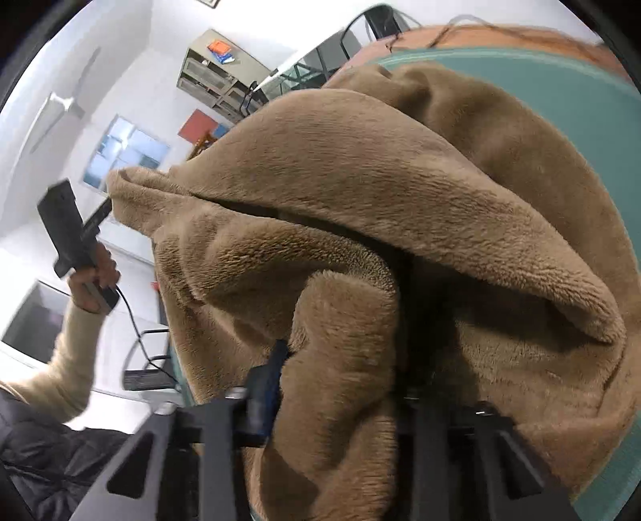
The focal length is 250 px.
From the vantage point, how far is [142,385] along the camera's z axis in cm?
119.0

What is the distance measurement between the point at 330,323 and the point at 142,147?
186.65 inches

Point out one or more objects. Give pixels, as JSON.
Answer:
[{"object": "fleece garment", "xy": [361, 180]}, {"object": "cream sleeve", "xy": [68, 361]}]

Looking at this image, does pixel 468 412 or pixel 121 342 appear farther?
pixel 121 342

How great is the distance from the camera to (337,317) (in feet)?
0.227

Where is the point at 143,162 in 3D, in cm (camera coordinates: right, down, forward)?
(-313.4, -206.3, 300.7)

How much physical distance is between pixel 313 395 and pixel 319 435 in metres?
0.013

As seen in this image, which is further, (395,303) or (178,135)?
(178,135)

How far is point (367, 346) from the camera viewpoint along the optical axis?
0.217 ft

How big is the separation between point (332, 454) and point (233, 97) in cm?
403.0

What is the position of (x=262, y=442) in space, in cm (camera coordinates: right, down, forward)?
(-2.0, 5.1, 6.5)

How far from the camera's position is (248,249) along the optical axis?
0.077 m

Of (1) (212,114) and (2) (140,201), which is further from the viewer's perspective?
(1) (212,114)

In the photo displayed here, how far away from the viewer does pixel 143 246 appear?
3483mm

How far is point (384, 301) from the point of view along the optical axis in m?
0.068

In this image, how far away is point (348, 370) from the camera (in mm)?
66

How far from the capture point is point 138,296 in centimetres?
293.7
